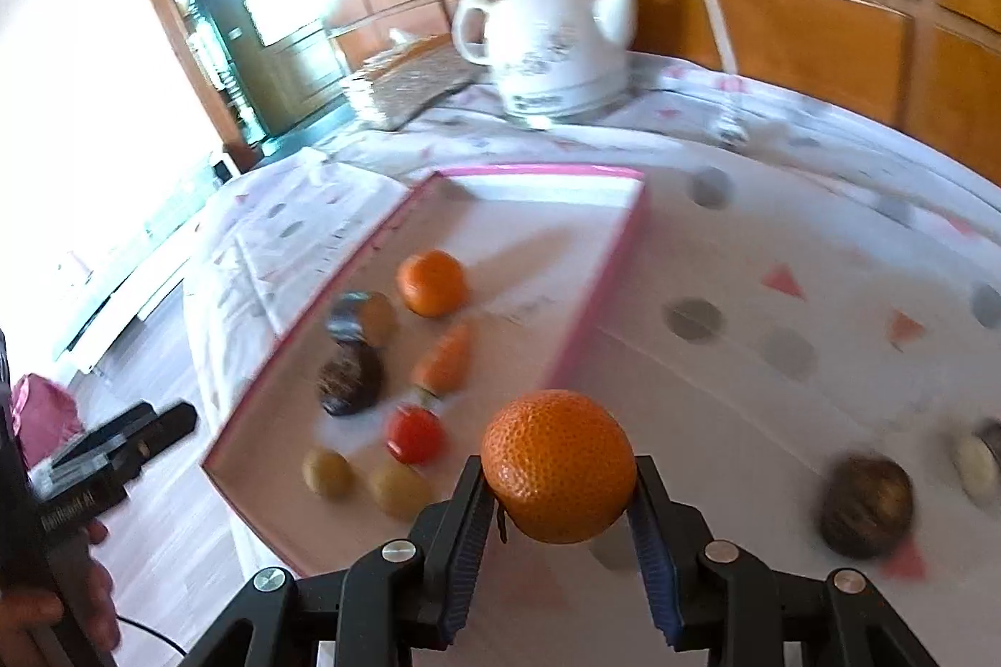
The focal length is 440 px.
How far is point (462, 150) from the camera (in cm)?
42.4
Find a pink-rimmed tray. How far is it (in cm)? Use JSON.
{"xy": [538, 238], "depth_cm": 29.8}
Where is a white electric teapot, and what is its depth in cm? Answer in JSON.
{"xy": [553, 47], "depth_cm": 35.1}
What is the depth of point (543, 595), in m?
0.162
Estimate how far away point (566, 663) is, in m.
0.143
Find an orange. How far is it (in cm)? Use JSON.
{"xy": [558, 459], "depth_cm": 9.5}
